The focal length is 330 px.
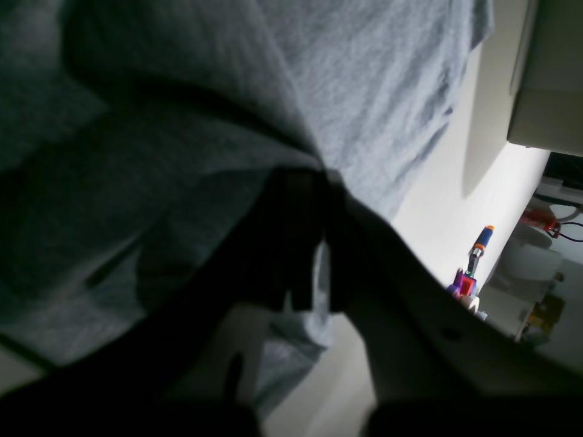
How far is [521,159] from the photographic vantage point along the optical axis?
80.0cm

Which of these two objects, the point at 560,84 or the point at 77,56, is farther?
the point at 560,84

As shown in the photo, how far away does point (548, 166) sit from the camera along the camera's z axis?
49.80 inches

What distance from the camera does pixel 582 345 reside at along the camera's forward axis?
2681 millimetres

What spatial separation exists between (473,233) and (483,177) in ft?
0.515

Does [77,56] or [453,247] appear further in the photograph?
[453,247]

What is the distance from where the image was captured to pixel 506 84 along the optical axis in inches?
18.33

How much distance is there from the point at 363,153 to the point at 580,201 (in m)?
1.454

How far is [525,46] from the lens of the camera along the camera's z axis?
0.463m

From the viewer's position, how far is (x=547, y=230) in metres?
2.578

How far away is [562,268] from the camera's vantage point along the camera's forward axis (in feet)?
8.623

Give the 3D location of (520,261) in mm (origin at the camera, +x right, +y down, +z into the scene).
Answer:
(2021, 379, 2783)

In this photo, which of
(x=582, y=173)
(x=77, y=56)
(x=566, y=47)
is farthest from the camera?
(x=582, y=173)

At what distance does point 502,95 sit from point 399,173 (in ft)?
1.113

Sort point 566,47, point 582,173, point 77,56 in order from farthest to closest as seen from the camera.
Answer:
point 582,173 → point 566,47 → point 77,56

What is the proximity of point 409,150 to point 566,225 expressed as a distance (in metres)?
2.984

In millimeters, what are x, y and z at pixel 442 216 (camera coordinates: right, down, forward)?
(213, -2, 453)

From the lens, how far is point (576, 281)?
2569mm

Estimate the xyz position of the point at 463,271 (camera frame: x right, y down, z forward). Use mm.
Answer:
(379, 116, 705)

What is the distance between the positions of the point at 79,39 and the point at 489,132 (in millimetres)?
543

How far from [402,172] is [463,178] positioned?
25.7 centimetres

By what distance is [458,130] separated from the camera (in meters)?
0.380
